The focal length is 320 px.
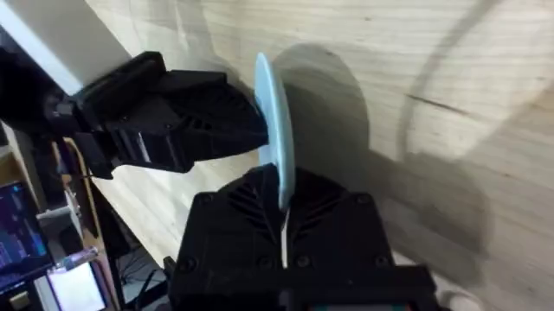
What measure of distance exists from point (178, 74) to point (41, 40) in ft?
0.302

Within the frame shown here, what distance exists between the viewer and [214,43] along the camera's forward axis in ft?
0.895

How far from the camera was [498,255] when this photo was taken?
0.155 meters

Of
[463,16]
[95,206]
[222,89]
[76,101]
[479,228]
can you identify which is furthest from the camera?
[95,206]

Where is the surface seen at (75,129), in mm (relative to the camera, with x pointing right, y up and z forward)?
(-140, 15, 216)

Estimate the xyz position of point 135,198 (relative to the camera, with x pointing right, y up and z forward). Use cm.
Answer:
(-27.0, -8.8, 58.8)

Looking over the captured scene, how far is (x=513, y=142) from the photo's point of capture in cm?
13.7

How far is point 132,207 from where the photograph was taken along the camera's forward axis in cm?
62.1

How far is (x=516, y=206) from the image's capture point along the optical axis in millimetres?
143

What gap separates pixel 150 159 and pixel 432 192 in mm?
181

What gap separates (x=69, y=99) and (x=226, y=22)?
127mm

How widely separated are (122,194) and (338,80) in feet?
1.948

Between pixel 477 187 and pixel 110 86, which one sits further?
pixel 110 86

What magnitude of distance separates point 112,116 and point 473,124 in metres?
0.217

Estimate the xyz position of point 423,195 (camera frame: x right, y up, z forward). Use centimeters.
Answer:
(7.9, -2.5, 17.4)

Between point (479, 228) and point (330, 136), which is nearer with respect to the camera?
point (479, 228)

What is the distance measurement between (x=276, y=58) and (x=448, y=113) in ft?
0.396

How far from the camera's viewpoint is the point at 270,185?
161 millimetres

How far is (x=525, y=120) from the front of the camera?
13.2 cm

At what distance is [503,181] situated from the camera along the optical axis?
14.4 cm

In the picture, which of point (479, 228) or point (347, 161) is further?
point (347, 161)

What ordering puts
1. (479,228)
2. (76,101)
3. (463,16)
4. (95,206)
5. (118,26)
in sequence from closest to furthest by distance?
(463,16), (479,228), (76,101), (118,26), (95,206)

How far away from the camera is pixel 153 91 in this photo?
241 millimetres
